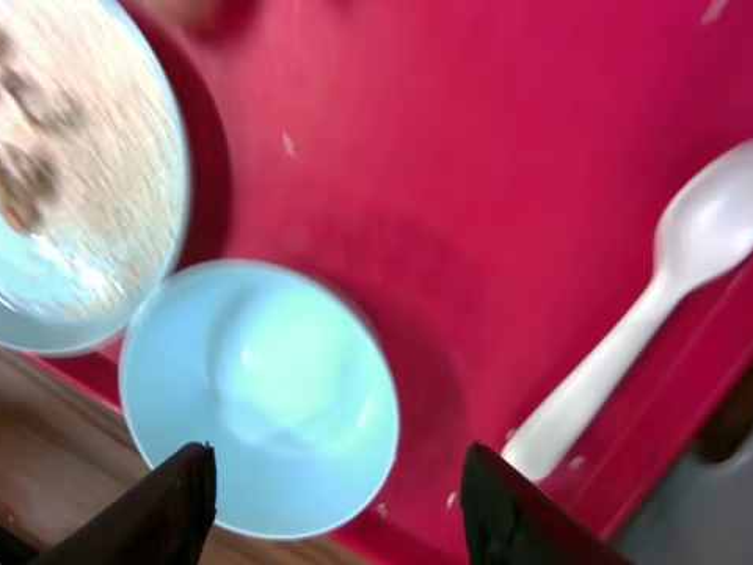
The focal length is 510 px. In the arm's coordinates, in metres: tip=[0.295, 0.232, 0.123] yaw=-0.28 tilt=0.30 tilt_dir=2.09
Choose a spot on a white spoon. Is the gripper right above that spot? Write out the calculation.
White spoon: at (722, 212)
Where the gripper would land: (404, 295)
Offset right in the picture ~ 0.111 m
Offset up in the picture ~ 0.039 m
Picture right, in the arm's axes = (cos(yaw), sin(yaw)) = (cos(-0.28), sin(-0.28)) = (0.961, -0.276)
Picture up, in the arm's axes = (-sin(yaw), cos(yaw)) = (0.276, 0.961)
Move = offset right * picture right + offset up * picture up = 0.111 * (0.961, -0.276) + 0.039 * (0.276, 0.961) = (0.117, 0.007) m
Goal = tip + move = (0.295, 0.232) + (0.117, 0.007) = (0.412, 0.239) m
Distance to move = sqrt(0.117**2 + 0.007**2) = 0.117 m
Lined up (within 0.02 m)? 0.117 >= 0.02, so no
